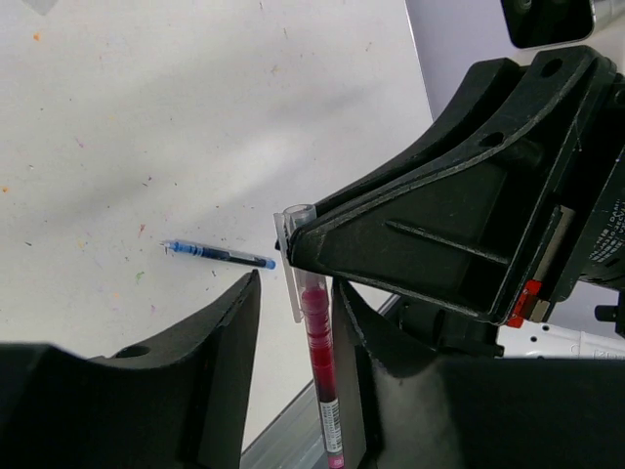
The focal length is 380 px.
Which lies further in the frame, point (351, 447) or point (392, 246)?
point (392, 246)

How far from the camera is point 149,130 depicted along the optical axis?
0.320m

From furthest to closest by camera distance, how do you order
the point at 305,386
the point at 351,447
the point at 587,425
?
the point at 305,386 > the point at 351,447 > the point at 587,425

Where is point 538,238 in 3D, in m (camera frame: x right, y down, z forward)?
(0.081, 0.001, 0.135)

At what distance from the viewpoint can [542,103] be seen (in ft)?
0.415

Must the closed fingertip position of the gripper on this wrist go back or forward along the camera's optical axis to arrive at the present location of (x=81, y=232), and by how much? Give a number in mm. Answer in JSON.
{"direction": "forward", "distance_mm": 136}

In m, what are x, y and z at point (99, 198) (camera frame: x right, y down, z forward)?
(-0.164, -0.030, 0.294)

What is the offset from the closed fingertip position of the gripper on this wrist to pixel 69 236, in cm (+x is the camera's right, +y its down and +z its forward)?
(-17.3, -1.8, 13.2)

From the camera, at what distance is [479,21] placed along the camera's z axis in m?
0.582

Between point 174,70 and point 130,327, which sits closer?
point 130,327

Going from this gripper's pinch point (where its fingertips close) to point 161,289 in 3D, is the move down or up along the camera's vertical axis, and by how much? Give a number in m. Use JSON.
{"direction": "down", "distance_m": 0.028}

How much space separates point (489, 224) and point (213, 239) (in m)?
0.271

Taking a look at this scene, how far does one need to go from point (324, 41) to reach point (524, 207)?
0.402 m

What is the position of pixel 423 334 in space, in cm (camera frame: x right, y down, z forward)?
(15.3, 13.3, 51.9)

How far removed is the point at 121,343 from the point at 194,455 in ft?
0.884

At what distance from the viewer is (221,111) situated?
366 millimetres

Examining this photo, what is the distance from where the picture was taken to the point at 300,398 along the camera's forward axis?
442 millimetres

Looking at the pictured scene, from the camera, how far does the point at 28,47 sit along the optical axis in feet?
0.858

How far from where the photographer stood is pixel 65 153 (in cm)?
27.8

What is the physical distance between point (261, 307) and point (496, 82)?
31.5 cm

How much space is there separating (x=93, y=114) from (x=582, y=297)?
79.4 cm

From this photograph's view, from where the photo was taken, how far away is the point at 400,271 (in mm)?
141

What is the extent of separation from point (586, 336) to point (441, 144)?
1.323 feet

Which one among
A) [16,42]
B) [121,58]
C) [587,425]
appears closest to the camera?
[587,425]

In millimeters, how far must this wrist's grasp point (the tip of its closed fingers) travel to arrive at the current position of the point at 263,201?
263

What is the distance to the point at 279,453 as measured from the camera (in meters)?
0.422

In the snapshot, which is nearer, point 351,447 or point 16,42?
point 351,447
